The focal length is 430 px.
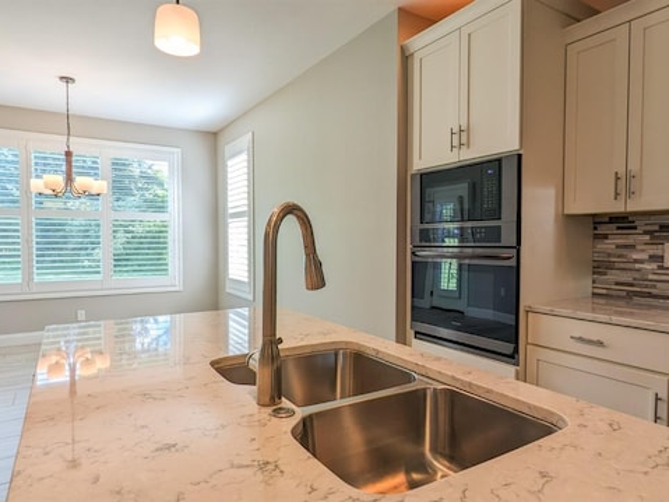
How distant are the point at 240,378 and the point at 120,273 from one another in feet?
15.1

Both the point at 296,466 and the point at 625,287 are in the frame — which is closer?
the point at 296,466

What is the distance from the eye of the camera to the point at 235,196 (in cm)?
518

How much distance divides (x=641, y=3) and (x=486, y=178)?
3.22 feet

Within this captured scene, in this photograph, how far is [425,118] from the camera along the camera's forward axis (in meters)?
2.55

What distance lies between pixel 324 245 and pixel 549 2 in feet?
6.84

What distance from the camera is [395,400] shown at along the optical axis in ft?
3.35

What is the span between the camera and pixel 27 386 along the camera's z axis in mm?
3484

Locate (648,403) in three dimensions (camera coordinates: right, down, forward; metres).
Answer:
(1.19, 0.58, 1.68)

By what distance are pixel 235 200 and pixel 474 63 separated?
3537mm

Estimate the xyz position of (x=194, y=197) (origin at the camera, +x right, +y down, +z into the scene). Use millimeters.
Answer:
(-1855, -702, 5676)

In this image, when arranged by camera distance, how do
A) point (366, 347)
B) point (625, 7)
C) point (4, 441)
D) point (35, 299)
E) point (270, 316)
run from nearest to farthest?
point (270, 316), point (366, 347), point (625, 7), point (4, 441), point (35, 299)

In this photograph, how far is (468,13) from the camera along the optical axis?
2233 millimetres

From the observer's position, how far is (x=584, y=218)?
94.8 inches

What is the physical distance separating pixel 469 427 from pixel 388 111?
215cm

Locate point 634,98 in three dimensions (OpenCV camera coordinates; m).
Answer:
(1.37, -0.69, 2.01)

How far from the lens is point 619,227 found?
2.37 metres

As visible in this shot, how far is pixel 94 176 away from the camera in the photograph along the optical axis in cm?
506

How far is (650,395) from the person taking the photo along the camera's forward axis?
1676 millimetres

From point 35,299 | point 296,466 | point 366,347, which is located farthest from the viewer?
point 35,299

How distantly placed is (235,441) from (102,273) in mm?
5105

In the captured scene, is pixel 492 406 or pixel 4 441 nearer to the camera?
pixel 492 406

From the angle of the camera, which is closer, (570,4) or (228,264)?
(570,4)
